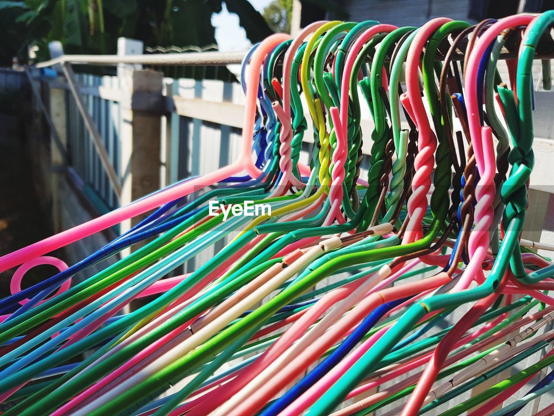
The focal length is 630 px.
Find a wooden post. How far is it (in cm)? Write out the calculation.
Pixel: (140, 135)
Opposite edges: (136, 223), (142, 69)
Span in the image = sqrt((142 - 136)^2 + (223 - 69)^2) = 154 px
Physical span: about 50.7 cm
Depth = focal length * physical span / span in the image = 630 * 50.7 / 154 = 207.4 cm
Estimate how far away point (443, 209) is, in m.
0.814
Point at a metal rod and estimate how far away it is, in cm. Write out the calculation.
Pixel: (154, 59)
Opposite edges: (36, 65), (245, 53)
Span in the image = sqrt((245 - 36)^2 + (65 - 53)^2) = 209 px
Physical span: about 45.4 cm
Depth = focal length * physical span / span in the image = 630 * 45.4 / 209 = 136.9 cm
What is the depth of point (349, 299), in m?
0.759
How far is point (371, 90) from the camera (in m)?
0.847
